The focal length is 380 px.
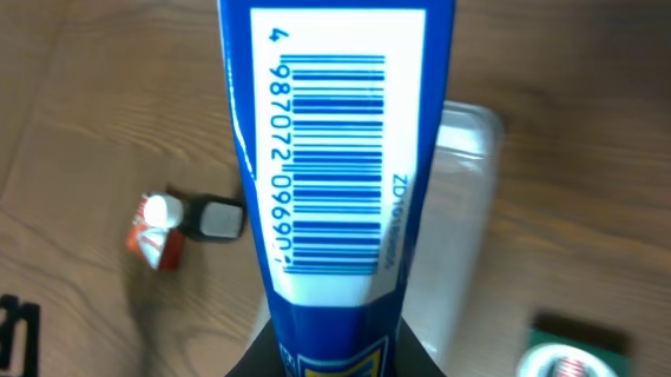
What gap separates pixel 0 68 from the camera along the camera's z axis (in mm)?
747

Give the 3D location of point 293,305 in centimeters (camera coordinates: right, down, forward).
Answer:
(-0.6, 1.7, 5.7)

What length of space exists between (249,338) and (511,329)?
267mm

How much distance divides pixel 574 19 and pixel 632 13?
0.040 m

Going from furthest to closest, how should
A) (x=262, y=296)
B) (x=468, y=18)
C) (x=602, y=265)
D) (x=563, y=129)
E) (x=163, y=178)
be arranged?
(x=163, y=178)
(x=262, y=296)
(x=468, y=18)
(x=563, y=129)
(x=602, y=265)

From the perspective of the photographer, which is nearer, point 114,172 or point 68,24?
point 114,172

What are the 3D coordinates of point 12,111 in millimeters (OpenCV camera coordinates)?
(-660, -158, 773)

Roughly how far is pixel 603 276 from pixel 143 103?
2.051ft

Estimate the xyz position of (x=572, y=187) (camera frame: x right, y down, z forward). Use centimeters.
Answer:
(18.9, 0.0, 30.3)

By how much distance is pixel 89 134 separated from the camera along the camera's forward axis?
656 mm

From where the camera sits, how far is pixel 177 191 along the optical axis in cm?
52.2

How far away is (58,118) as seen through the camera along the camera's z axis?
719 millimetres

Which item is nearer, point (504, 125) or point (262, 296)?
point (504, 125)

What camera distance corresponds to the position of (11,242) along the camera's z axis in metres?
0.716

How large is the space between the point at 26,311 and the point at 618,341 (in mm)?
484

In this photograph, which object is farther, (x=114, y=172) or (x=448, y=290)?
(x=114, y=172)

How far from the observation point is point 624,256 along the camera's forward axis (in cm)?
27.9

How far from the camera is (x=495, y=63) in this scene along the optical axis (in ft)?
1.145

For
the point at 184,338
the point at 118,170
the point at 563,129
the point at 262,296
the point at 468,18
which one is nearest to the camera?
the point at 563,129

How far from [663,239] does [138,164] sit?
616 mm

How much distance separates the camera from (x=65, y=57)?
75.4 centimetres

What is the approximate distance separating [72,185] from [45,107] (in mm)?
225

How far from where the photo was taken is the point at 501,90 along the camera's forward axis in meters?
0.342
